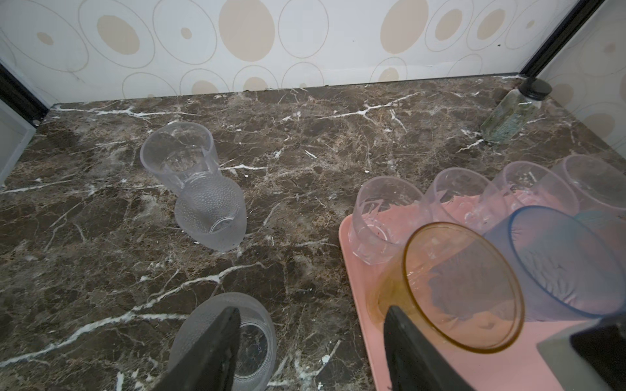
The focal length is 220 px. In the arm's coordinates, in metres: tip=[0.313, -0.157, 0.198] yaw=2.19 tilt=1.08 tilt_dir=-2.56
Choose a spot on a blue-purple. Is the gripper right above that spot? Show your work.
Blue-purple: at (562, 264)
Where the gripper would land: (295, 346)
Offset right in the image ~ 0.235 m
Offset up in the image ~ 0.051 m
Image right, in the arm's axes = (cos(yaw), sin(yaw)) = (cos(2.19), sin(2.19)) = (-0.580, 0.814)
Image up, in the arm's axes = (-sin(yaw), cos(yaw)) = (-0.814, -0.580)
Move = offset right * image right + offset up * image up = 0.235 * (-0.580, 0.814) + 0.051 * (-0.814, -0.580) = (-0.178, 0.162) m
New position = tip + move = (0.313, -0.157) + (-0.178, 0.162) = (0.135, 0.005) m
Length of the move = sqrt((-0.178)**2 + 0.162**2) = 0.241 m
Lined up (within 0.02 m)? 0.241 >= 0.02, so no
